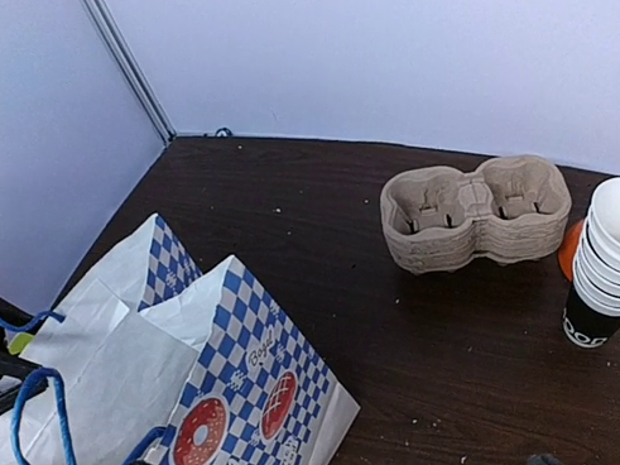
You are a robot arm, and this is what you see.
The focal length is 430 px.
Q1. If the cardboard cup carrier were pushed a little toward the left edge of the frame, would it get farther from the centre?
A1. no

Q2. If I pad the canvas so the cardboard cup carrier ends up centred, which side needs the extra padding, left or right?
A2. right

